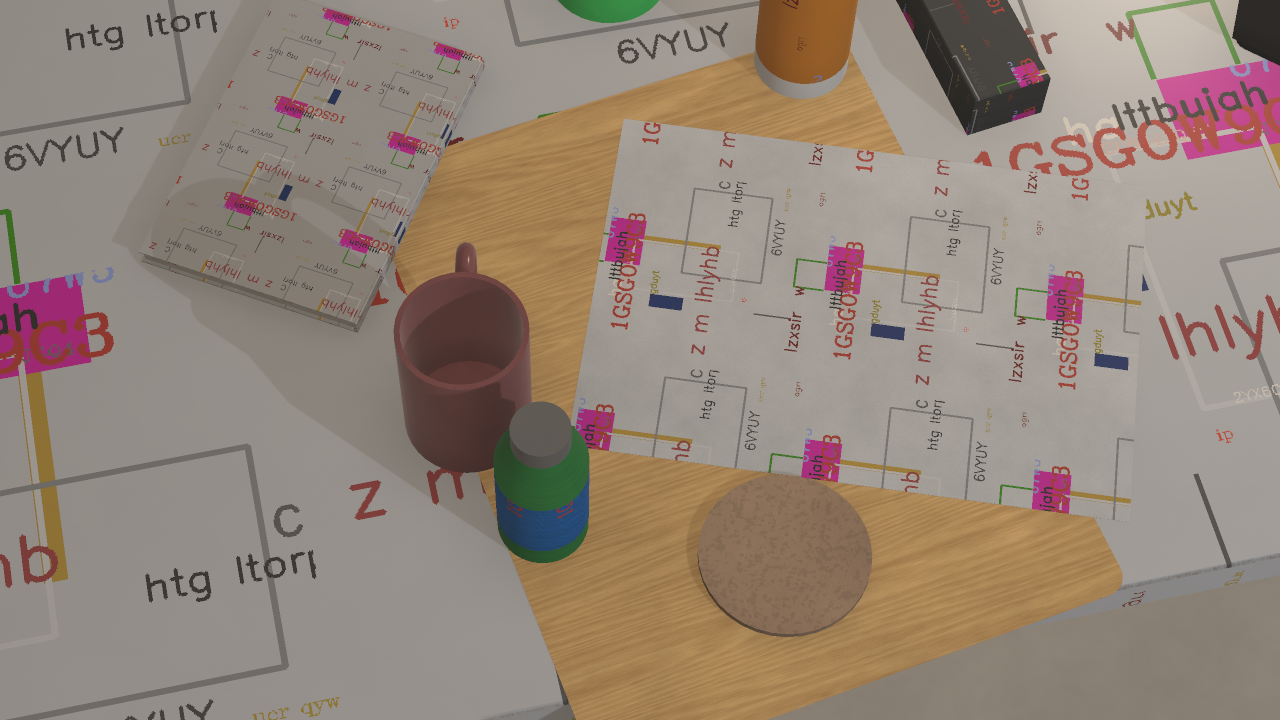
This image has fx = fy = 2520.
Q: what is distance of the bottle near x=542, y=484 to the camera
A rough figure will do.
A: It's about 1.2 meters away.
Q: What's the camera depth reading for the mug near x=461, y=349? A rough figure will do.
A: It's 1.3 meters away.
Q: Find the distance between the coaster near x=784, y=555 and the mug near x=461, y=349. A rough figure will do.
A: Best guess: 0.2 meters.
Q: What distance is there between the book near x=314, y=162 and pixel x=1025, y=231? A rough figure will do.
A: About 0.4 meters, straight-line.
Q: What's the depth of the coaster near x=784, y=555 in this frame? A rough figure will do.
A: It's 1.3 meters away.
Q: What distance is the book near x=314, y=162 from the camera at? A rough figure will do.
A: 1.4 meters or so.
Q: In this picture, how far from the camera is pixel x=831, y=351? A rough figure will do.
A: It's roughly 1.4 meters from the lens.
Q: At what distance from the camera does pixel x=821, y=298 appear? A rough figure will do.
A: Maybe 1.4 meters.
